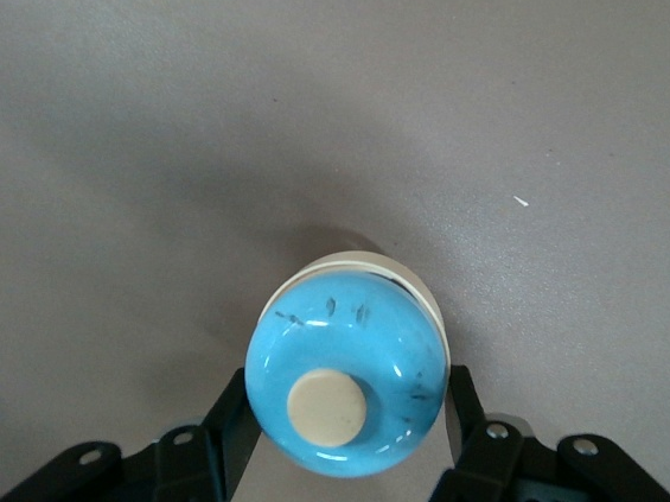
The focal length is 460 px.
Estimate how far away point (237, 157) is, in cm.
17.8
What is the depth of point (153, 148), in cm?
17.8
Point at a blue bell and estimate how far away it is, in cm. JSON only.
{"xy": [346, 381], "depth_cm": 11.3}
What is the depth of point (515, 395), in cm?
18.2
